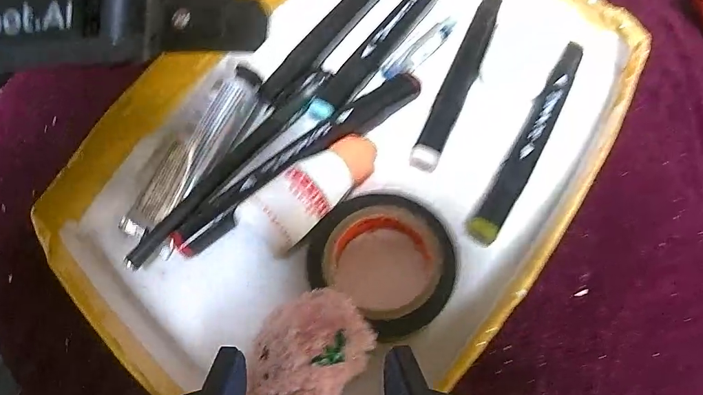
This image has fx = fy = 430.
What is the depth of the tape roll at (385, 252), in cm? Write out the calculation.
Actual size ≈ 5.9 cm
Edges: (328, 214), (444, 307)
Size in pixels = sqrt((444 - 328)^2 + (307 - 214)^2) = 149 px
Distance = focal length * actual size / size in pixels = 430 * 5.9 / 149 = 17.0 cm
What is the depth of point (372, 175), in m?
0.189
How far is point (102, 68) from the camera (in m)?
0.241
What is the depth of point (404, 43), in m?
0.208
